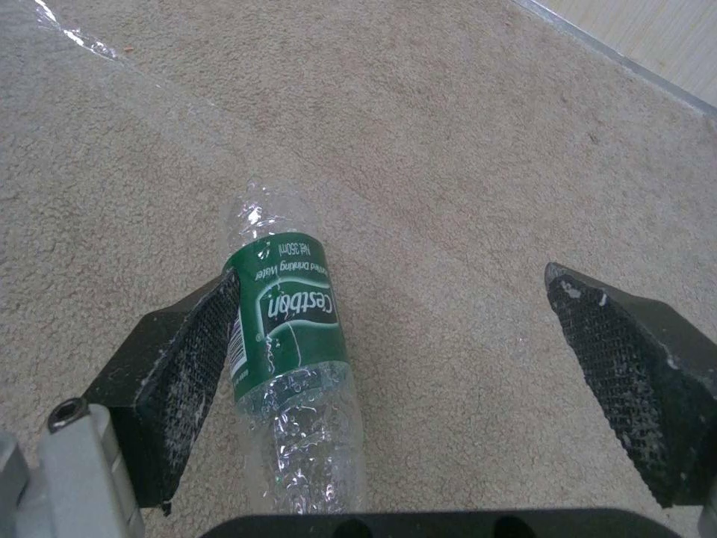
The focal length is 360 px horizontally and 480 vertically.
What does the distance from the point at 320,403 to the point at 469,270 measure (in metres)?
0.160

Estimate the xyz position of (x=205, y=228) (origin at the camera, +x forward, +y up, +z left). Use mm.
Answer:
(242, 21, 103)

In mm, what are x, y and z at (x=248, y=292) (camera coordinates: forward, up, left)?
(181, -8, 55)

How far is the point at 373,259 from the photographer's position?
268 mm

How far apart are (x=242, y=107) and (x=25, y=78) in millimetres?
144

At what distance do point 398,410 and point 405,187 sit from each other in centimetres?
13.9

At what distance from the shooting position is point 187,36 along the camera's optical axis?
0.994 ft

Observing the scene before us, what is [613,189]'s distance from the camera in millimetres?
362

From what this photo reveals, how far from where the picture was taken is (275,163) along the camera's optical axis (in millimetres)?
278

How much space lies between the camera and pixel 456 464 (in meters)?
0.221

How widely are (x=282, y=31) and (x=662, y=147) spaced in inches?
17.25

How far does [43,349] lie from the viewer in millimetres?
192

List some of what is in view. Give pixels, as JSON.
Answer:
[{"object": "clear bottle", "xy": [295, 351]}]

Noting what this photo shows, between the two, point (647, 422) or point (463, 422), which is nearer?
point (647, 422)

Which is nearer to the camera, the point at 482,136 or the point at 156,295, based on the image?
the point at 156,295

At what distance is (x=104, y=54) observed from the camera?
0.905 ft

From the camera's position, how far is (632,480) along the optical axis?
24.1 cm

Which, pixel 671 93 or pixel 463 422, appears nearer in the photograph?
pixel 463 422
